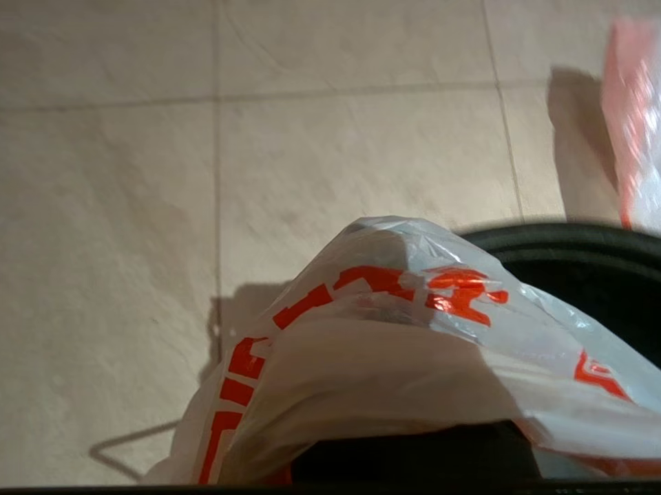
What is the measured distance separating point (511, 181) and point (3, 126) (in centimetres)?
53.5

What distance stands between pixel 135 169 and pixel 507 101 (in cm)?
40.2

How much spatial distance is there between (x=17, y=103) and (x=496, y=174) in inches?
20.21

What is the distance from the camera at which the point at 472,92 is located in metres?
0.491

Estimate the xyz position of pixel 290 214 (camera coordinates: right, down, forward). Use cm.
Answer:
(-4.1, -3.3, 45.7)

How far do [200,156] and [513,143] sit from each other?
1.083 feet

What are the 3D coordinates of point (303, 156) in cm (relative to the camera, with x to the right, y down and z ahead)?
(-2.8, -9.6, 47.2)

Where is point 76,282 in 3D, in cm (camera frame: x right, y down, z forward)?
(-24.6, 3.5, 43.4)

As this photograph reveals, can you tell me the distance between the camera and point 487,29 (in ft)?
1.661

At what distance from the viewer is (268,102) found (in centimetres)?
48.7

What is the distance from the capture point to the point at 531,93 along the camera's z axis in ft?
1.586

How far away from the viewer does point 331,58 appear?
50.0cm

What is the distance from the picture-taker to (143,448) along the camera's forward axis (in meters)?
0.404

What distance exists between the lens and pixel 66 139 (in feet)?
1.542

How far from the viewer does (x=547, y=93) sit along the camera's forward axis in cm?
48.1

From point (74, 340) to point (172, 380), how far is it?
0.101 metres

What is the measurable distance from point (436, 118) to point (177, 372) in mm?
371

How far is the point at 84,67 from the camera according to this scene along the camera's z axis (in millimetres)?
491
